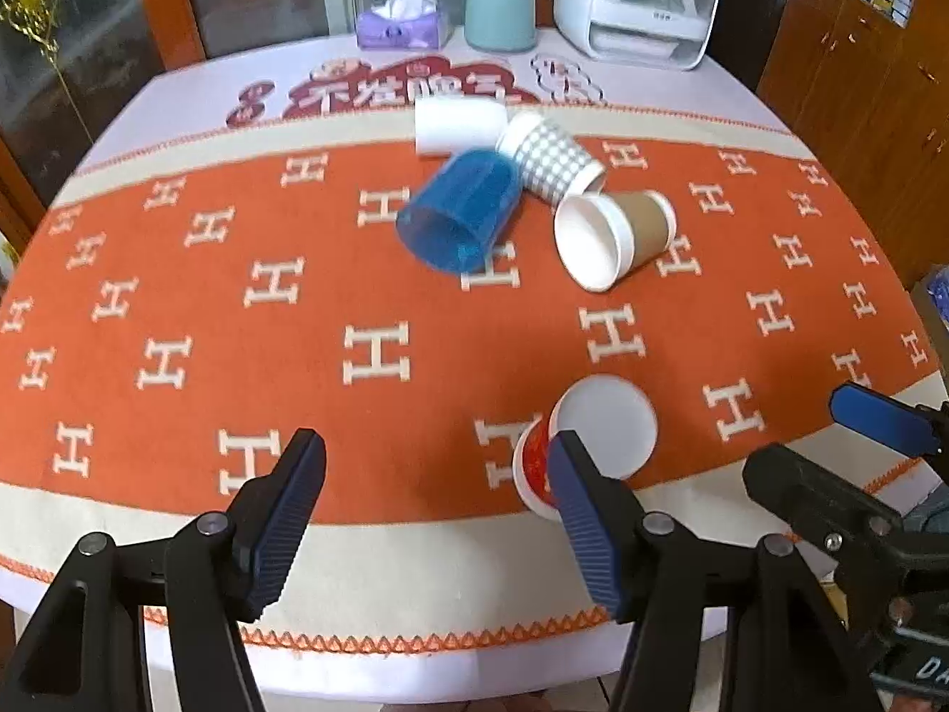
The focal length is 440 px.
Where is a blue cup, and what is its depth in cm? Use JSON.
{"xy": [455, 221], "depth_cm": 32.8}
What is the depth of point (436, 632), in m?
0.220
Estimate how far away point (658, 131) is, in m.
0.518
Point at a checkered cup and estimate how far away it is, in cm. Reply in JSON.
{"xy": [554, 166], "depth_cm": 36.7}
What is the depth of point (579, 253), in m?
0.354
